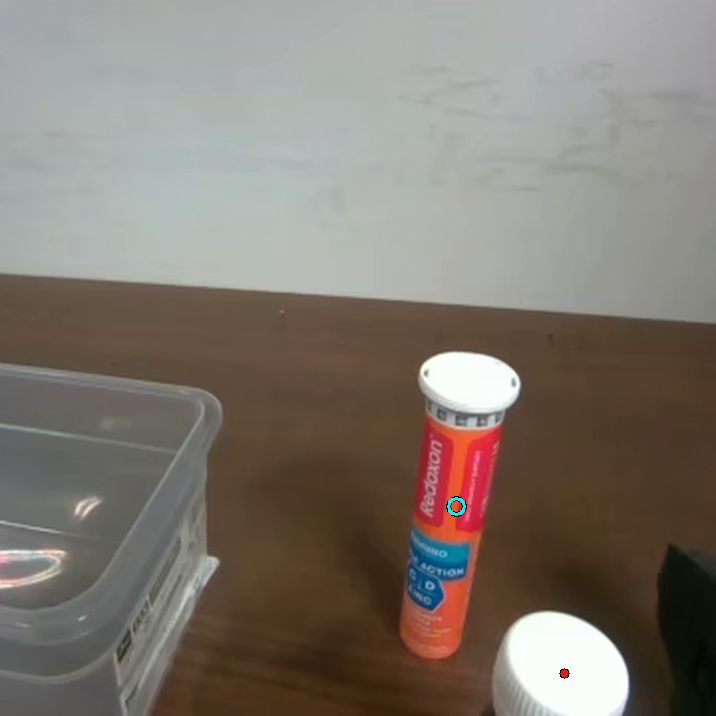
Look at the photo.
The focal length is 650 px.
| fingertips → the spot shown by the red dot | 9 centimeters |
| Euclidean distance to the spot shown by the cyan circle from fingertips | 16 centimeters |
